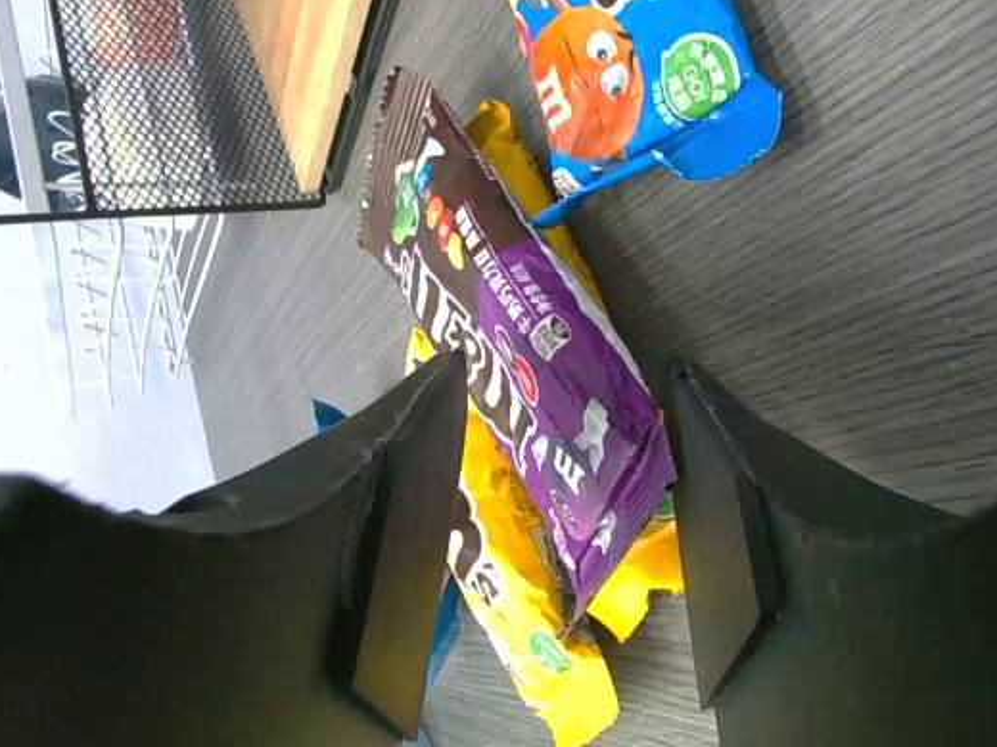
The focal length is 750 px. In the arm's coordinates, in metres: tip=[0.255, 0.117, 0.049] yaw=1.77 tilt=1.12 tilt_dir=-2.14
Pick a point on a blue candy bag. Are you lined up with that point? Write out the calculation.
Blue candy bag: pixel (629, 27)
Going straight down, the gripper lands at: (566, 375)
Error right in the image ≈ 0.002 m
Error up in the image ≈ 0.068 m
Image right, in the arm's axes = (cos(yaw), sin(yaw)) = (cos(1.77), sin(1.77)) = (-0.198, 0.980)
Image up, in the arm's axes = (-sin(yaw), cos(yaw)) = (-0.980, -0.198)
Move = error right × image right + error up × image up = 0.002 × (-0.198, 0.980) + 0.068 × (-0.980, -0.198) = (-0.067, -0.012) m
New position = tip + move = (0.255, 0.117) + (-0.067, -0.012) = (0.188, 0.105) m
Length of the move = √((-0.067)² + (-0.012)²) = 0.068 m
Lined up (within 0.02 m)? 0.068 ≥ 0.02, so no
